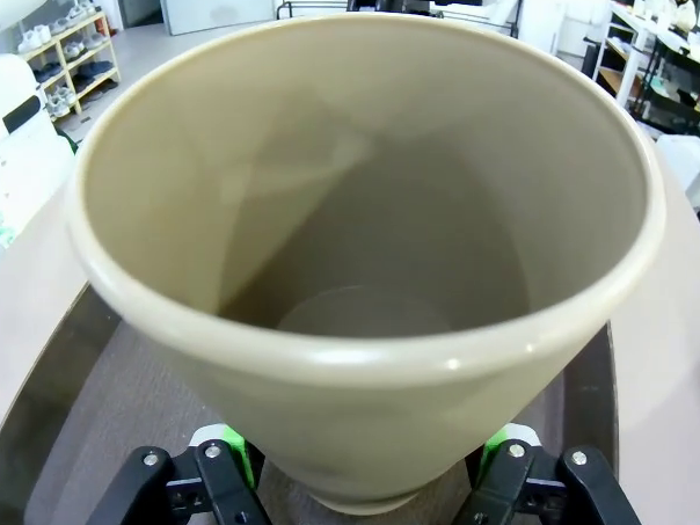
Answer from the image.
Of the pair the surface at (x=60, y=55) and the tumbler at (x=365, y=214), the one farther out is the surface at (x=60, y=55).
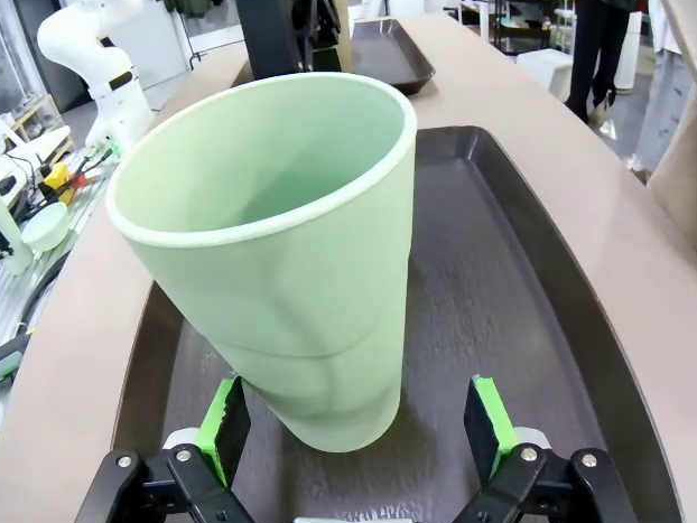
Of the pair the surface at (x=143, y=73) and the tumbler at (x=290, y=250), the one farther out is the surface at (x=143, y=73).
